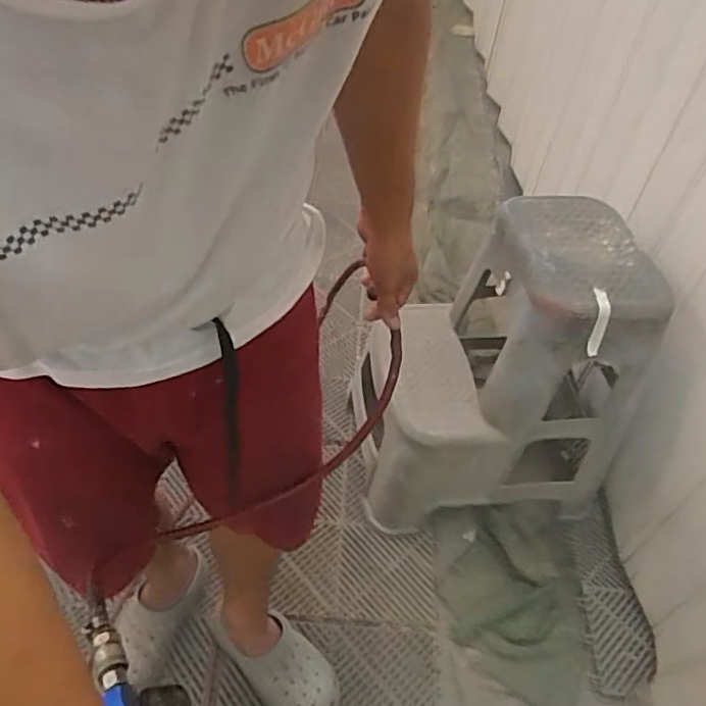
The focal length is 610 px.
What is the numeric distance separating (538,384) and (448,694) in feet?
1.938

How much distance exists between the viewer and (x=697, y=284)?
1050 millimetres

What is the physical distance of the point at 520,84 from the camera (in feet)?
6.927

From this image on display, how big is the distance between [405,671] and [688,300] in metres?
0.844

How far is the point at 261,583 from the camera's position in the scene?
45.40 inches

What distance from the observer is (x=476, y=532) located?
4.448ft

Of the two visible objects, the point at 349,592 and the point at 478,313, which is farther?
the point at 478,313

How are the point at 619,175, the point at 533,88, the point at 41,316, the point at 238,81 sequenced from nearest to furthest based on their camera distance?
1. the point at 238,81
2. the point at 41,316
3. the point at 619,175
4. the point at 533,88

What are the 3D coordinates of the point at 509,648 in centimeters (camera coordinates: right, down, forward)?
(30.5, 57.5, 119.5)

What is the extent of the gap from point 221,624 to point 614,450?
2.795 feet

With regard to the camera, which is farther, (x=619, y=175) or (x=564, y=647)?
(x=619, y=175)

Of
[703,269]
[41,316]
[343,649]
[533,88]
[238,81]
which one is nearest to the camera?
[238,81]

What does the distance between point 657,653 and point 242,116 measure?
1219 millimetres

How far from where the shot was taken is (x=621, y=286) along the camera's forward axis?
39.50 inches

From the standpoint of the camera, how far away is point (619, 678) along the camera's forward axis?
3.764ft

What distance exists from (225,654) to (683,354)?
987 millimetres

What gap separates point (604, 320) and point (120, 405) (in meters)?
0.723

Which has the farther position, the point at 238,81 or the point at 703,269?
the point at 703,269

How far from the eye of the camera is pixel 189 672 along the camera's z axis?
1127 mm

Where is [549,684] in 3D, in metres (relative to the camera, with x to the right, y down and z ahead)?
(0.370, 0.623, 1.155)

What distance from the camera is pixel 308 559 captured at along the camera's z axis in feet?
4.174

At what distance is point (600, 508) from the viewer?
1.371m

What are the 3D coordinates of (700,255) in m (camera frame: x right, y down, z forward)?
(0.590, -0.165, 1.043)
